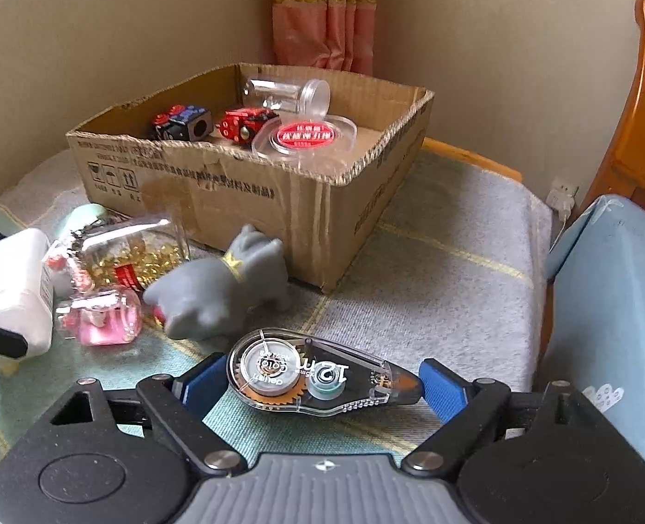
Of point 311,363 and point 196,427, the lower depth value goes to point 196,427.
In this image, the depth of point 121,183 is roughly 22.6 cm.
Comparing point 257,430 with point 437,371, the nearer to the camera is point 437,371.
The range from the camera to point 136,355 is 17.1 cm.
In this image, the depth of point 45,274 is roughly 16.2 cm.
